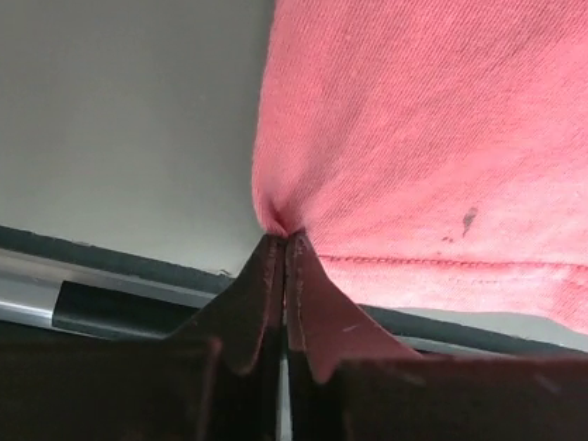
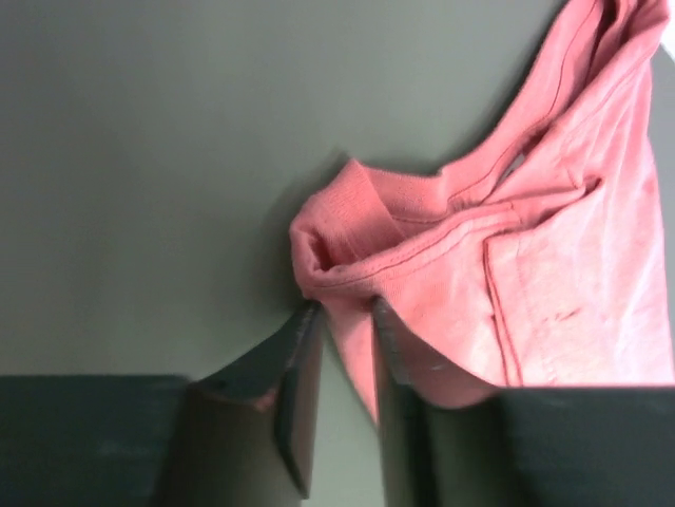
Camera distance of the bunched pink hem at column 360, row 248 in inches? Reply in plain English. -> About 5.7 inches from the camera.
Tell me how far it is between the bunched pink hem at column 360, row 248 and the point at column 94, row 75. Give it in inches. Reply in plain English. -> Roughly 3.7 inches in a straight line.
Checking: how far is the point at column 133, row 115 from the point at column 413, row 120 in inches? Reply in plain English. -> About 4.0 inches.
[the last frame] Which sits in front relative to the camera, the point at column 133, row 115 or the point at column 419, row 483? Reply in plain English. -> The point at column 419, row 483, it seems.
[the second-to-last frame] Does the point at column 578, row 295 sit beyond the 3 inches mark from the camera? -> yes
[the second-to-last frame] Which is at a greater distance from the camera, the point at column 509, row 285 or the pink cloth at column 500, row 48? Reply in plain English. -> The point at column 509, row 285 is more distant.
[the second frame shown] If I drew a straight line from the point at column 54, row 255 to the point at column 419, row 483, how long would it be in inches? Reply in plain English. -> The distance is about 4.2 inches.
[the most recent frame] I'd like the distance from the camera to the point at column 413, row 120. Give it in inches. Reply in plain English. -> 6.4 inches or so.
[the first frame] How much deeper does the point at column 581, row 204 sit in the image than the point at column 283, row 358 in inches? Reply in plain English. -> The point at column 581, row 204 sits 2.0 inches further back.
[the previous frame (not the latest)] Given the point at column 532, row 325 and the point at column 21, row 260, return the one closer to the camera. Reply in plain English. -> That would be the point at column 21, row 260.
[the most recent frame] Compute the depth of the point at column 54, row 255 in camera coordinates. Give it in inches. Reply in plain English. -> Close to 4.3 inches.
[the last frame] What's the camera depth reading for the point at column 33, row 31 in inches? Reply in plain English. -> The point at column 33, row 31 sits about 3.9 inches away.
